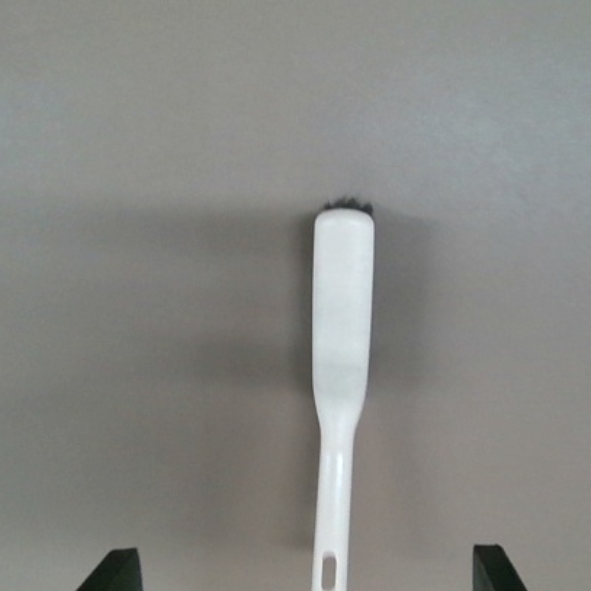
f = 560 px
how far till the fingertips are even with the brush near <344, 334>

23 centimeters

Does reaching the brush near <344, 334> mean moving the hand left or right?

Right

